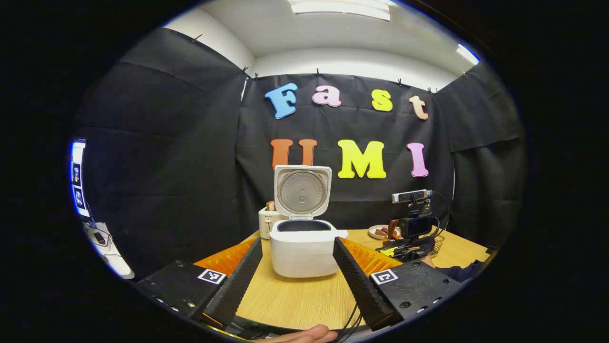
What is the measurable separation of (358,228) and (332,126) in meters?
0.814

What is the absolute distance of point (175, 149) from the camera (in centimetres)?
55.4

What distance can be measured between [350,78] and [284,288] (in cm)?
150.5

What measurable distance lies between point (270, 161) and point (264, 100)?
57.2 centimetres

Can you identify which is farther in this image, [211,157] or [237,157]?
[237,157]

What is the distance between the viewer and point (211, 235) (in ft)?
2.363

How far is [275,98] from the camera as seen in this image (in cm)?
101.2

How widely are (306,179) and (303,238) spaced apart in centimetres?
29.0

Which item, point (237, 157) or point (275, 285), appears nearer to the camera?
point (275, 285)

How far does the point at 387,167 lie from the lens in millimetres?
928

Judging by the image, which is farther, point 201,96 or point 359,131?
point 359,131

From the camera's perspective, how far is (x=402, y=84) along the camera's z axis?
891 mm

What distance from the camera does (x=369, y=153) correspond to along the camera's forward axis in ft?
3.119

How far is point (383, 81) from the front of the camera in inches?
37.20

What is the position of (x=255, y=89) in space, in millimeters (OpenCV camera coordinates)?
(-397, -793, 1011)

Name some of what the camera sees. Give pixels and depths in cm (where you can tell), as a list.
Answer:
- rice cooker [303, 245]: 33.1 cm
- table [294, 299]

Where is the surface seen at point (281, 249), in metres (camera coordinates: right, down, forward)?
(-0.055, 0.210, 0.335)

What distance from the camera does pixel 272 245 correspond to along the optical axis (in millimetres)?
353
